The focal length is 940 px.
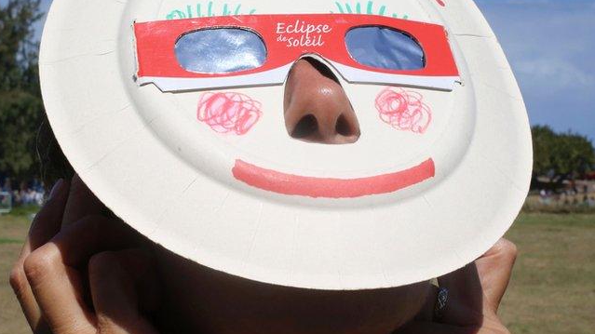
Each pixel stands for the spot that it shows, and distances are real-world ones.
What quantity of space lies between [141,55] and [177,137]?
0.46ft

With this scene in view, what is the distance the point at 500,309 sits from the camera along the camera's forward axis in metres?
14.0

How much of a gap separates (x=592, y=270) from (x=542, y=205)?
3279cm

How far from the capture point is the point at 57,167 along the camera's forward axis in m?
1.45

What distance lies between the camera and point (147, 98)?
1153 millimetres

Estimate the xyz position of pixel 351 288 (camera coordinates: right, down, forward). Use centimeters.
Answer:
(6, 13, 104)

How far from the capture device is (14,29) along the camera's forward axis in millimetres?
43343

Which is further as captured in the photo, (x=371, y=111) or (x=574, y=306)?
(x=574, y=306)

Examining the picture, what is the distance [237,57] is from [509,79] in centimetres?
47

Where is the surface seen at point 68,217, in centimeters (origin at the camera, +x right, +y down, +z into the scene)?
(-33, 7, 132)

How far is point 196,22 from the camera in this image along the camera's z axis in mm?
1231

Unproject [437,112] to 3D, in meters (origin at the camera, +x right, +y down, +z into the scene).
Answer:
(0.19, -0.07, 1.25)

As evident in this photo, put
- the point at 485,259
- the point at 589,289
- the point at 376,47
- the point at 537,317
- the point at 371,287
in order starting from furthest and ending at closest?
the point at 589,289, the point at 537,317, the point at 485,259, the point at 376,47, the point at 371,287

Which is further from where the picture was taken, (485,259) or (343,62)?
(485,259)

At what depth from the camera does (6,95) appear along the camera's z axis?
143 ft

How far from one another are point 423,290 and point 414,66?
31 cm

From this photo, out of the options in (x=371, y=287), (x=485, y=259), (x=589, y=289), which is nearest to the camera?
(x=371, y=287)

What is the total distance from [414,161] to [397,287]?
0.16 meters

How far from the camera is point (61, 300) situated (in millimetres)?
1209

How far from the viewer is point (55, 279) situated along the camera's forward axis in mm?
1211

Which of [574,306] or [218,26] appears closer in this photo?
[218,26]

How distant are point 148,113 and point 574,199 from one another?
2336 inches

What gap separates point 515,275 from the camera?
748 inches
